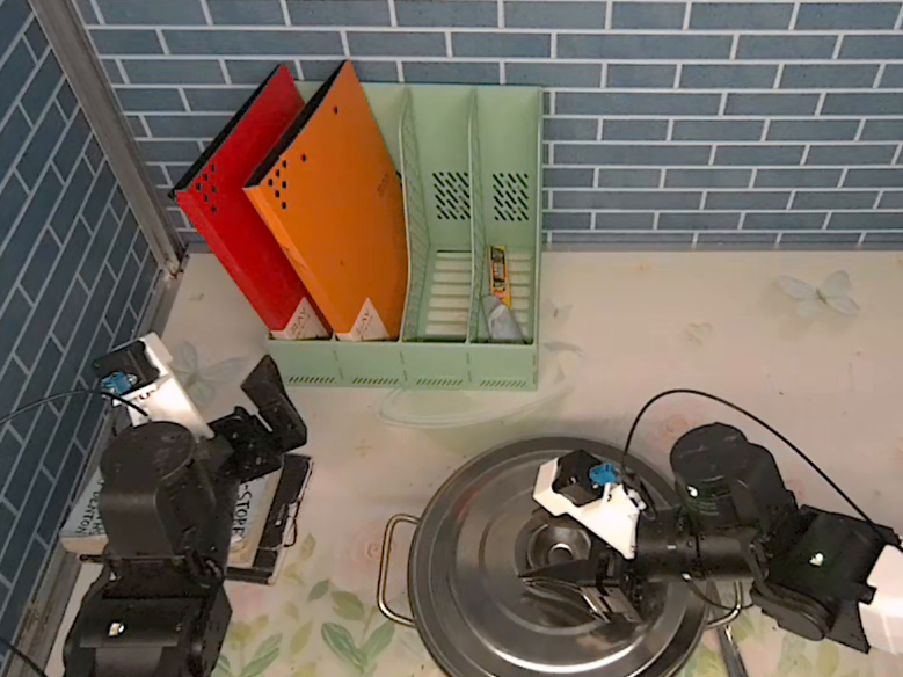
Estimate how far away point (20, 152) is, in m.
0.92
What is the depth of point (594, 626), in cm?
70.9
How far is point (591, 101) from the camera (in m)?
1.07
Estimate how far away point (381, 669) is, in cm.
85.3
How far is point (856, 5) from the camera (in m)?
0.98
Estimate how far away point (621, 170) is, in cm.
115.9
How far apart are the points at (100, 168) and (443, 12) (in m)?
0.49
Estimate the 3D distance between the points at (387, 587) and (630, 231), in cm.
67.6
